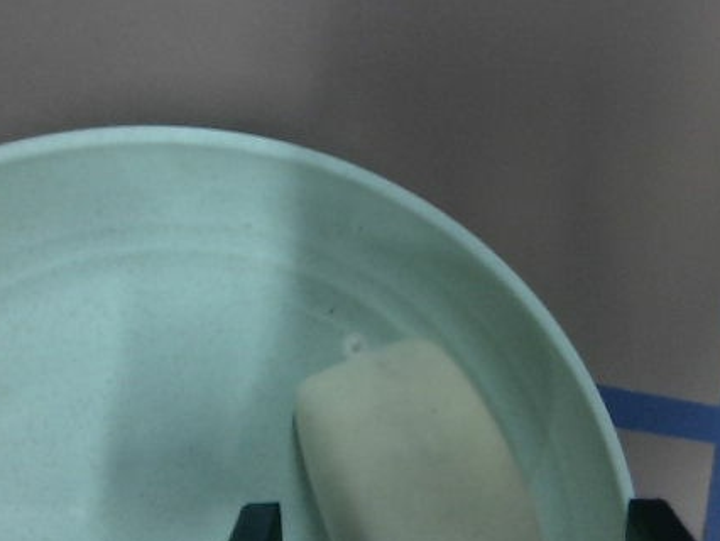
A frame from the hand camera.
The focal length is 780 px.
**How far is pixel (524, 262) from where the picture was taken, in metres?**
0.193 m

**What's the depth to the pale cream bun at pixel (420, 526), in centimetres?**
16.5 cm

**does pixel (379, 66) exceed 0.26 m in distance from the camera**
no

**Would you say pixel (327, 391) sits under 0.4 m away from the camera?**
yes

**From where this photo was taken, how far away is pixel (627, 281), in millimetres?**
199 mm

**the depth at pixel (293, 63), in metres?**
0.181 m

